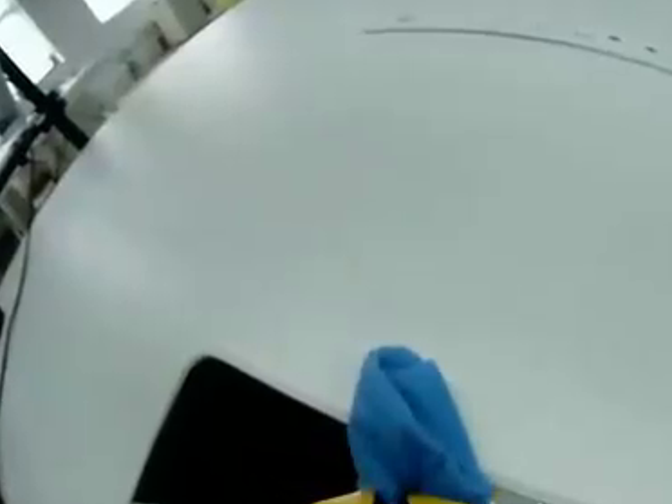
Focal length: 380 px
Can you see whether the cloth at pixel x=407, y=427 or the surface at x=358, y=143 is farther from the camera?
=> The surface at x=358, y=143.
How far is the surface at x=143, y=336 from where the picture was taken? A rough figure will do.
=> 22 centimetres.
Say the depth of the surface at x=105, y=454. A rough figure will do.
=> 18 centimetres.
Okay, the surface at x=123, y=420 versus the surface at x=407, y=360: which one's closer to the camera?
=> The surface at x=407, y=360.
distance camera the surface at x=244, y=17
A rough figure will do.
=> 59 centimetres.
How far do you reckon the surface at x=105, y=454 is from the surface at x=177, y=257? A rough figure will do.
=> 14 centimetres.
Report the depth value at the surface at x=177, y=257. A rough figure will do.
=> 25 centimetres.
